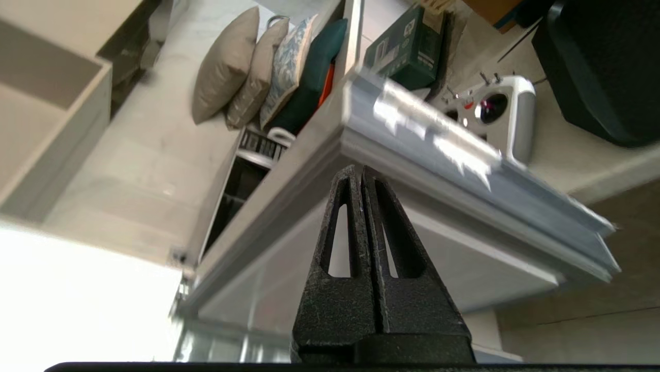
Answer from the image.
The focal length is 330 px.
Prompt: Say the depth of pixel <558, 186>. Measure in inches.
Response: 17.0

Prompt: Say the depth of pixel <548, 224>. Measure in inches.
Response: 13.3

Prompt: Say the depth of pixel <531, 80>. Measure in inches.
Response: 21.5

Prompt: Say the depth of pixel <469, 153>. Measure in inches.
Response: 12.2

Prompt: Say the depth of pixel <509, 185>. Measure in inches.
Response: 13.0

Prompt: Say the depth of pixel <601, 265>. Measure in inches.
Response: 14.7

